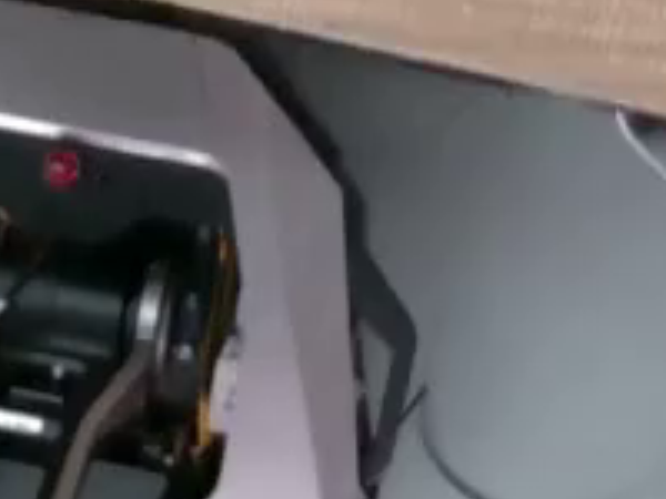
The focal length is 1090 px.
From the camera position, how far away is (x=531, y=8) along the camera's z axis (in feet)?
0.987

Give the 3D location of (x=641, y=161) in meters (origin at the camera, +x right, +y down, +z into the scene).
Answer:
(0.279, -0.080, 1.004)

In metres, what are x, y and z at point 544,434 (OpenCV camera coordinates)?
(0.206, 0.180, 1.080)

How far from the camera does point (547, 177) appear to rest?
1.010m

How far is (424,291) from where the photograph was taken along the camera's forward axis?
3.439 feet

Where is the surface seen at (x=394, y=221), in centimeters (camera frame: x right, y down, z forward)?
(5.8, -2.7, 103.3)

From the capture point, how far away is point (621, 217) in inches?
39.97

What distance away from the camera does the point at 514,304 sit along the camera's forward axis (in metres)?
1.045

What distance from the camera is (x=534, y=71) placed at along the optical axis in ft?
1.004

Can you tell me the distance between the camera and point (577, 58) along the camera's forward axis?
11.95 inches

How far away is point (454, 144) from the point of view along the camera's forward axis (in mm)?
1009

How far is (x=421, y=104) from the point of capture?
1.002 m
